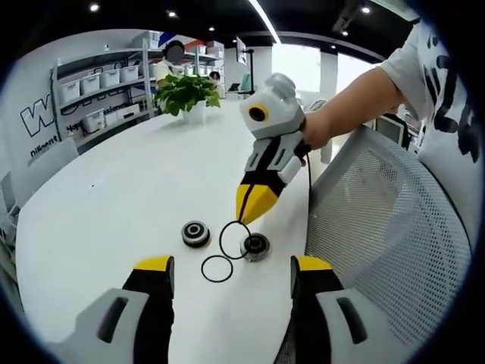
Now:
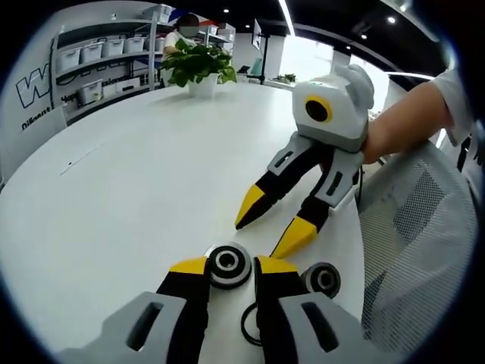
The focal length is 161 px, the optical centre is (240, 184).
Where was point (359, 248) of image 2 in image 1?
[301, 227]
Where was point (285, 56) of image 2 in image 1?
[274, 66]
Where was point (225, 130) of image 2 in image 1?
[208, 152]
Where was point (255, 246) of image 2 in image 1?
[214, 225]
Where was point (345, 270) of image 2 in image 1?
[282, 242]
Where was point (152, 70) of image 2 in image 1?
[149, 95]
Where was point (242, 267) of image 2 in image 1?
[201, 233]
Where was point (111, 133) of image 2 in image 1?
[121, 161]
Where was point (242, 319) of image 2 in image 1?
[201, 265]
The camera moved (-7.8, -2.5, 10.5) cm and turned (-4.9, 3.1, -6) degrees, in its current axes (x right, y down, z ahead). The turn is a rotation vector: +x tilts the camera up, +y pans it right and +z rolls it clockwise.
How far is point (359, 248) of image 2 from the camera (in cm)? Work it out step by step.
Match in image 1: (301, 227)
Lens distortion: too large to triangulate
Estimated depth: about 16.1 cm
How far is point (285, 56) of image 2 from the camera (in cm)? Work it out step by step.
Match in image 1: (274, 66)
Lens distortion: too large to triangulate
Estimated depth: about 366.9 cm
